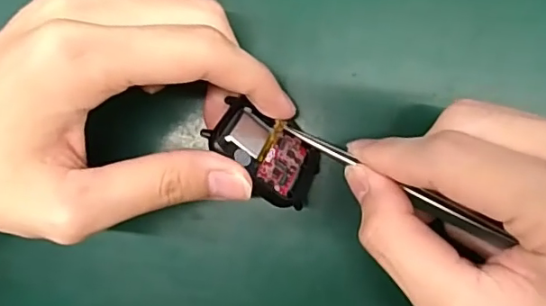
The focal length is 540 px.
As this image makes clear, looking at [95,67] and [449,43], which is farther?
[449,43]

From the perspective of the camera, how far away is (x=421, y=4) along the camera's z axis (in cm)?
23.1

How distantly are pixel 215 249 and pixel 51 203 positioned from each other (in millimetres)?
79

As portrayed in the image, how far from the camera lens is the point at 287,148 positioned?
22.7 cm

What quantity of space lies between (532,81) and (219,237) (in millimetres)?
148

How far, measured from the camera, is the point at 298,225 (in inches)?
9.31

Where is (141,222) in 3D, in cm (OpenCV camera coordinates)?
(-5.9, 3.1, 24.0)

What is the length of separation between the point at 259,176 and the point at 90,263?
0.092 m

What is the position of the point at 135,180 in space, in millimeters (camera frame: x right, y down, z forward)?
(-49, 10, 194)

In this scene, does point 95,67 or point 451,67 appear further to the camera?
point 451,67

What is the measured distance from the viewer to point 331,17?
0.775 ft

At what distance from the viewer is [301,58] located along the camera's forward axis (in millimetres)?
237

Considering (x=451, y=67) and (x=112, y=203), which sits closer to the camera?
(x=112, y=203)

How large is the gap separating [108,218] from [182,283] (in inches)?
2.52

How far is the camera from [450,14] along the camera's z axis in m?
0.229

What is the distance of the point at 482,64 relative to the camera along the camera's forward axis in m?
0.227

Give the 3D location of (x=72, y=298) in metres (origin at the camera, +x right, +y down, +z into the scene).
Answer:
(-0.091, 0.066, 0.246)

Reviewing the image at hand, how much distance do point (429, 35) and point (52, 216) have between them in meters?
0.165

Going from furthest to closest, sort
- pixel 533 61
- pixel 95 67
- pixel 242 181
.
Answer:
pixel 533 61 → pixel 242 181 → pixel 95 67

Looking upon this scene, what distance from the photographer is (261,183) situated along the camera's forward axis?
0.212 metres

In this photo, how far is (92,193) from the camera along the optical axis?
0.622 ft

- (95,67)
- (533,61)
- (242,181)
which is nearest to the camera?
(95,67)

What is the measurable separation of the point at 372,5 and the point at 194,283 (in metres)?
0.146
